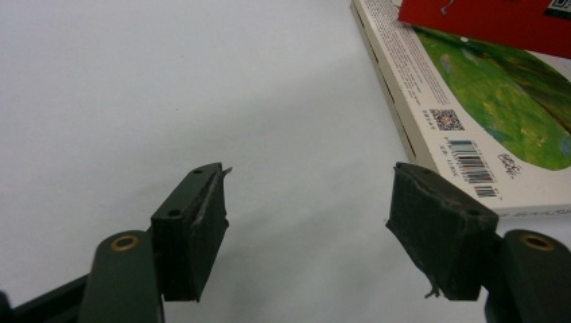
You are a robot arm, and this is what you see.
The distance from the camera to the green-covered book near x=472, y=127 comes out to 15.7 cm.
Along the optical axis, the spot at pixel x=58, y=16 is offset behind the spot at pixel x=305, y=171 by 3.3 cm.
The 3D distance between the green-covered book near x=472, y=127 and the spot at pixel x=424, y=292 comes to 9.2 cm.
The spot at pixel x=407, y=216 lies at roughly 8.5 cm from the camera.
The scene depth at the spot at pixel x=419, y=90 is 16.7 cm.
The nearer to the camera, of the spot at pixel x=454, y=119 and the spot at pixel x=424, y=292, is the spot at pixel x=424, y=292.
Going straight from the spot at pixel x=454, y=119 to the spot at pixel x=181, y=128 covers 14.5 cm.
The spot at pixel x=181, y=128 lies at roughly 14.6 cm from the camera.
